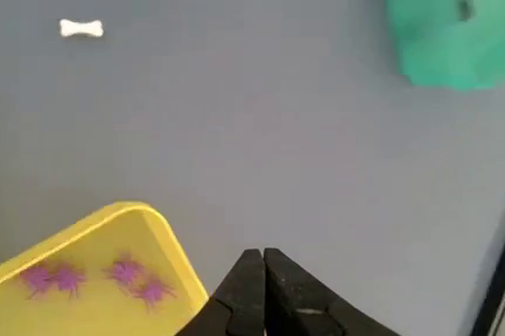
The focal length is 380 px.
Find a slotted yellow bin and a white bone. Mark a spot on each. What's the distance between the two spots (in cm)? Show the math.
Slotted yellow bin: at (102, 287), depth ~ 27.4 cm
White bone: at (70, 28), depth ~ 23.7 cm
Offset across the image ~ 17.0 cm
Depth offset = 27.4 - 23.7 = 3.7 cm
Distance = sqrt(offset across the image**2 + depth offset**2) = sqrt(17.0**2 + 3.7**2) = 17.4 cm
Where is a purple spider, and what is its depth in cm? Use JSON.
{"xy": [151, 292], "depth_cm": 28.6}
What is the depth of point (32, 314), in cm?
26.2
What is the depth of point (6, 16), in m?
0.226
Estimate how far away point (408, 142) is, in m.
0.348
